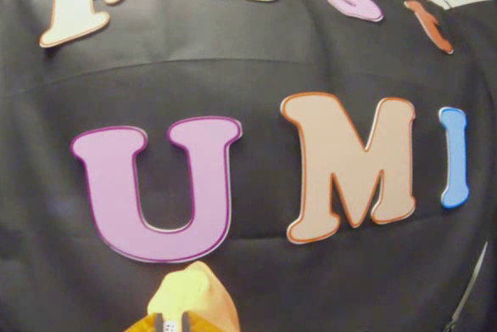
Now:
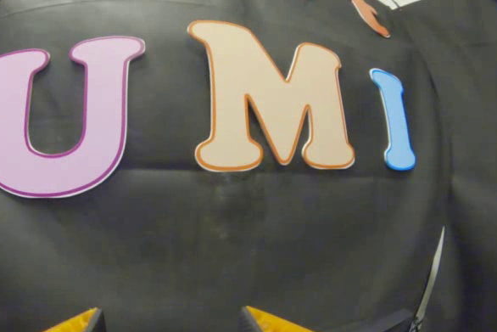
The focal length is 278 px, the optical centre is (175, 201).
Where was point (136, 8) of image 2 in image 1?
[220, 67]
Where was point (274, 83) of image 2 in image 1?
[355, 155]
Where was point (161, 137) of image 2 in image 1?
[258, 215]
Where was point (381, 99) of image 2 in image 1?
[446, 141]
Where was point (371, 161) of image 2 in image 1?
[428, 205]
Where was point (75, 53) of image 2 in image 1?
[173, 135]
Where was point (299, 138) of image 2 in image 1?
[371, 202]
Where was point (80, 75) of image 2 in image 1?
[183, 159]
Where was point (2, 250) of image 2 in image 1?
[128, 300]
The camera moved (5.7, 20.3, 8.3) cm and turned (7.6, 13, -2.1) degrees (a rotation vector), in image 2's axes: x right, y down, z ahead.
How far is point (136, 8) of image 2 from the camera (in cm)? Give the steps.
Match in image 1: (220, 67)
Lens distortion: too large to triangulate
Depth ≈ 39.4 cm
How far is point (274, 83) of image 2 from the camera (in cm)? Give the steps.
Match in image 1: (355, 155)
Lens distortion: too large to triangulate
Depth ≈ 41.9 cm
